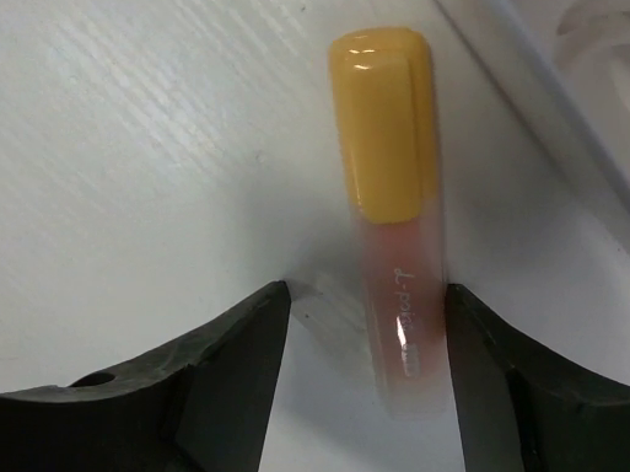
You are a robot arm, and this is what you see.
**Does the marker at (381, 65) fit in 1.4 inches of space side to side?**
yes

